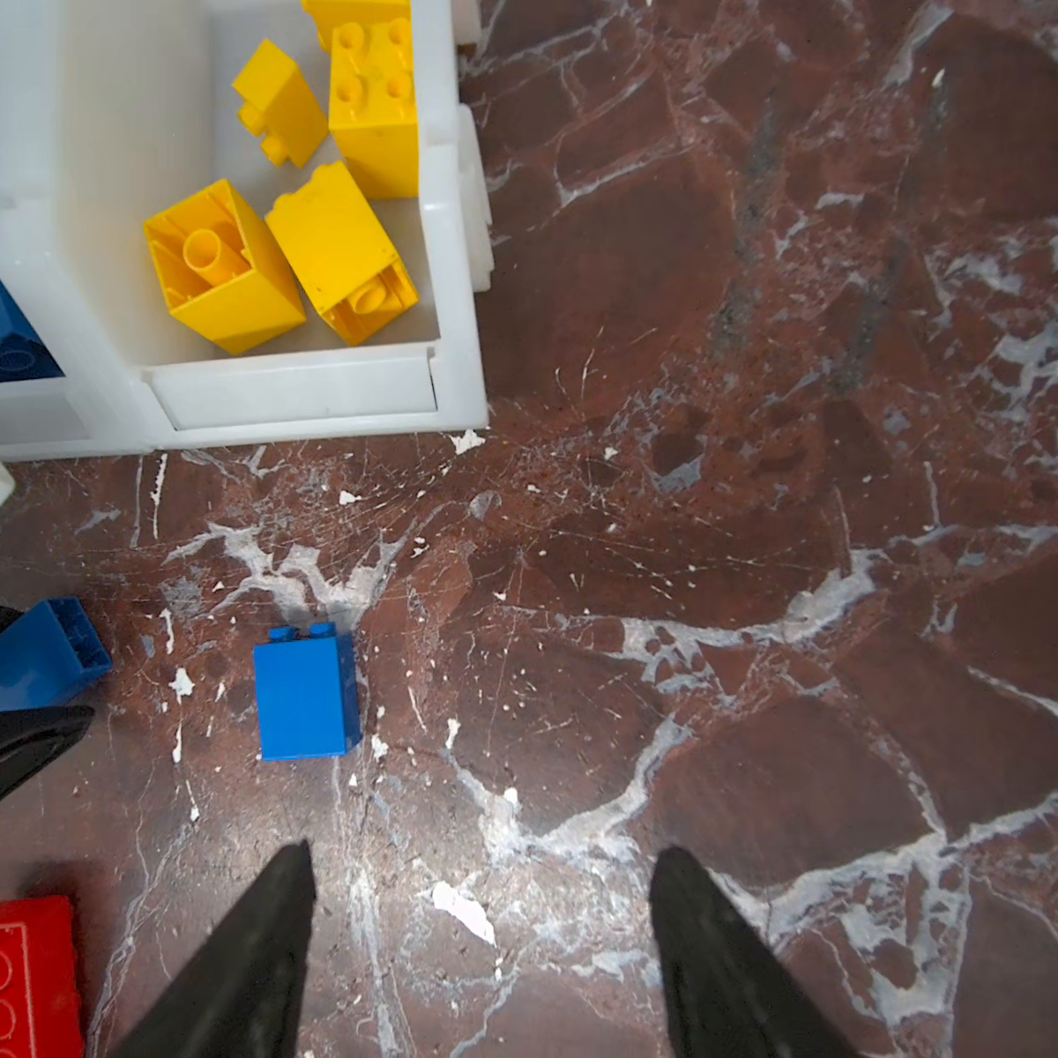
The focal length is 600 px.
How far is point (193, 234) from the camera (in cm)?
19.2
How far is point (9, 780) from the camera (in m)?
0.207
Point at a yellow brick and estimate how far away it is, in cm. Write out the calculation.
Position in the image: (340, 251)
Opposite edges: (299, 279), (383, 229)
Size in pixels = √((383 − 299)² + (279 − 229)²) = 98 px
Physical size ≈ 3.1 cm
Distance = focal length × physical size ÷ size in pixels = 600 × 3.1 ÷ 98 = 19.0 cm
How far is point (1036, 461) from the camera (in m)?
0.192
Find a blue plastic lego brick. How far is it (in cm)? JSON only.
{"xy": [47, 659], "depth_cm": 22.8}
